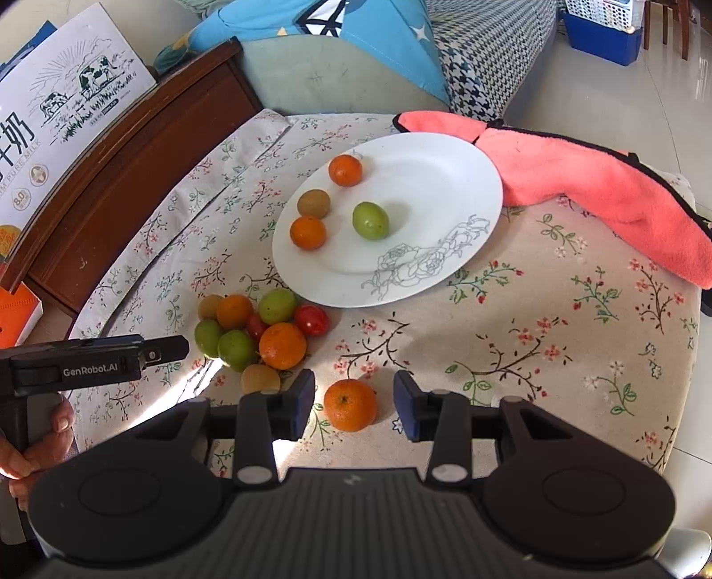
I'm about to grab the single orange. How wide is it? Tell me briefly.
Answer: About 3 cm, judging by the image.
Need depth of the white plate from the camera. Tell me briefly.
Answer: 27 cm or so.
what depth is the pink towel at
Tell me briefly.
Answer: Approximately 18 cm.
